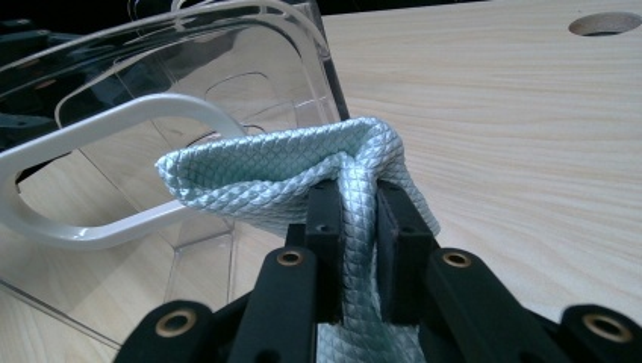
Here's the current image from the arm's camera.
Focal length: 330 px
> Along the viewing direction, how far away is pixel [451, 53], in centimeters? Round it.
34 cm
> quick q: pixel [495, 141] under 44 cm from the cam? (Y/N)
Y
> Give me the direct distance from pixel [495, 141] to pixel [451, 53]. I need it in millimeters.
152 mm
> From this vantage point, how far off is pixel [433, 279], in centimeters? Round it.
6 cm
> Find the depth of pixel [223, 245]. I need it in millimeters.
234 mm
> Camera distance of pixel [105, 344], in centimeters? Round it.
20 cm
